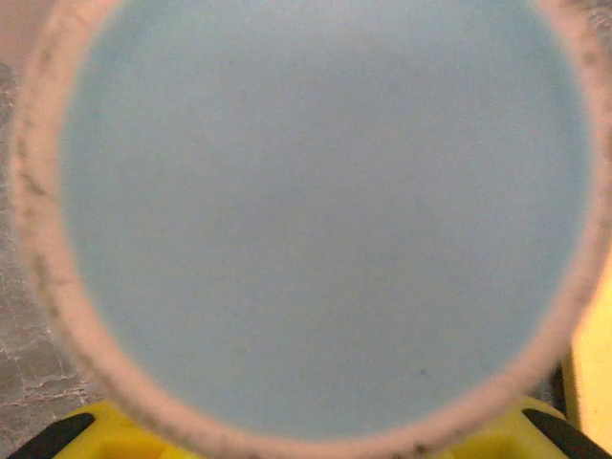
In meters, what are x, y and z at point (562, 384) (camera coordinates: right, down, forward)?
(0.102, 0.060, 0.145)

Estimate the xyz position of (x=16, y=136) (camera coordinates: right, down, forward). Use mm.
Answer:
(-101, -33, 132)

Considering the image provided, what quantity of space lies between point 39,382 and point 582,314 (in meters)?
0.205

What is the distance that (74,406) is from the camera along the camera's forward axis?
14.1 centimetres

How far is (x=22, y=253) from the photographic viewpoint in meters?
0.136

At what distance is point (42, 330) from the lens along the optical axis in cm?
13.8

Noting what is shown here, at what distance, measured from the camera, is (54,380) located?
0.140m

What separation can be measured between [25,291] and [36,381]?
0.034m

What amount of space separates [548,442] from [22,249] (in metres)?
0.161

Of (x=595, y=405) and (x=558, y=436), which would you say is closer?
(x=558, y=436)

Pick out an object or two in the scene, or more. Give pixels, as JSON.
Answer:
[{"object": "light blue mug", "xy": [324, 220]}]

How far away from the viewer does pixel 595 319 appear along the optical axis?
14.1 cm

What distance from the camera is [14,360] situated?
0.455 feet

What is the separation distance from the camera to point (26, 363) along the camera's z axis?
0.456 ft

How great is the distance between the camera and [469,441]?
0.057 m

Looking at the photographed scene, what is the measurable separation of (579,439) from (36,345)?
16.3 centimetres
